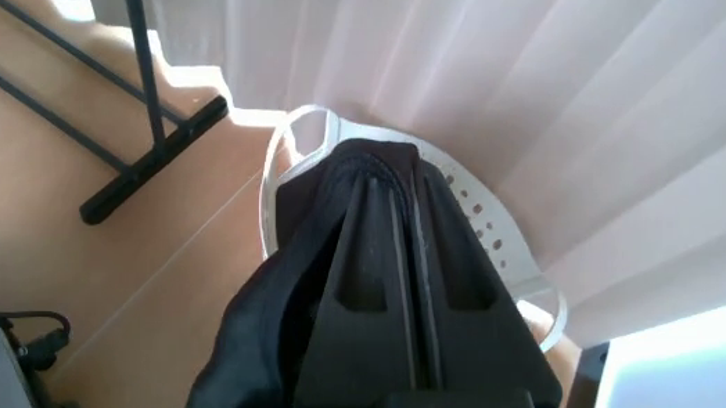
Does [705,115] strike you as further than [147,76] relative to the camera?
No

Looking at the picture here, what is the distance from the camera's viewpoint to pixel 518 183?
0.764m

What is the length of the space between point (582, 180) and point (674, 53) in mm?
233

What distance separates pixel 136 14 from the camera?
0.659m

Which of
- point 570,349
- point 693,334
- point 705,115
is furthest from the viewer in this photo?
point 570,349

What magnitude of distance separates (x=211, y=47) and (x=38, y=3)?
480 millimetres

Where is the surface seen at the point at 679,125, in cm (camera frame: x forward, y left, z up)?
(55.8, -40.1, 10.0)

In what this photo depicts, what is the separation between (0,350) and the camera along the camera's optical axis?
1.761 ft

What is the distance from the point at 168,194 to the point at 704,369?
0.999 metres

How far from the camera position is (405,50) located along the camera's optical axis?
0.720m

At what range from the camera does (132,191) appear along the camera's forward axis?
910 mm

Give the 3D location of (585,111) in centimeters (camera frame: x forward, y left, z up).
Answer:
(61.1, -30.7, 12.8)

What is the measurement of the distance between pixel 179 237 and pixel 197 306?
149 mm

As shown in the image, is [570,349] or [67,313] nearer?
[67,313]

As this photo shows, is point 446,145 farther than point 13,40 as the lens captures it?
No

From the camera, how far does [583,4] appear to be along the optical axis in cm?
52.0

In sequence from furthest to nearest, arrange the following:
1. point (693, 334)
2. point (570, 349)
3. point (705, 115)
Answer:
point (570, 349) > point (693, 334) > point (705, 115)

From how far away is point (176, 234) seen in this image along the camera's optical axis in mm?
900

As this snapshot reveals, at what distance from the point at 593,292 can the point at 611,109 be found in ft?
1.361

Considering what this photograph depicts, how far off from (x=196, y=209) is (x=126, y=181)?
0.143 m

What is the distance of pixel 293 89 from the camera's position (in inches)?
39.63

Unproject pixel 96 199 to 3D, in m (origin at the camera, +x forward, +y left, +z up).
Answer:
(0.863, 0.513, 0.008)

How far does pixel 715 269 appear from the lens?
67.3cm
